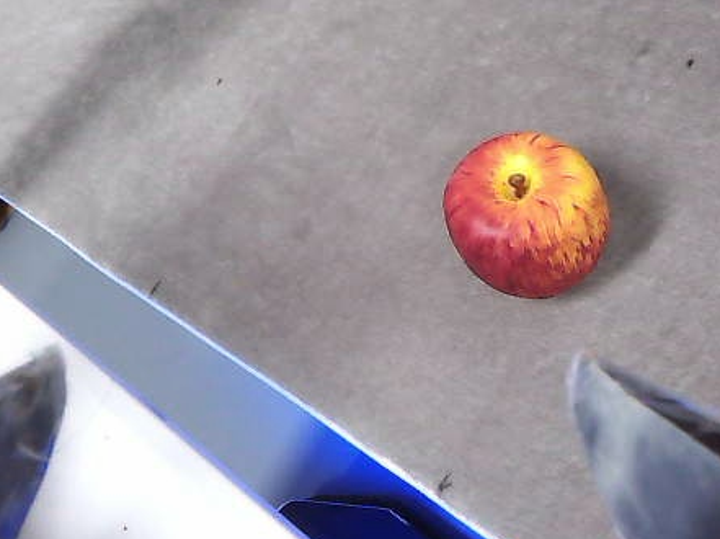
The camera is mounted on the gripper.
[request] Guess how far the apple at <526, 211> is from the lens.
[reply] about 12.3 inches
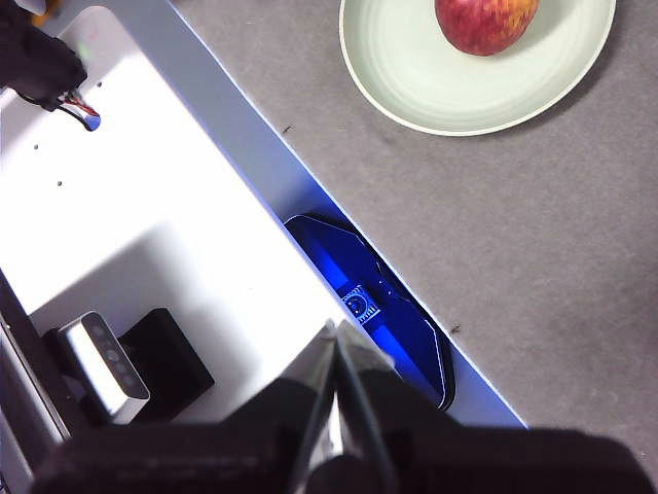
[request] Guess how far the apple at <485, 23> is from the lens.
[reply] about 12.4 inches
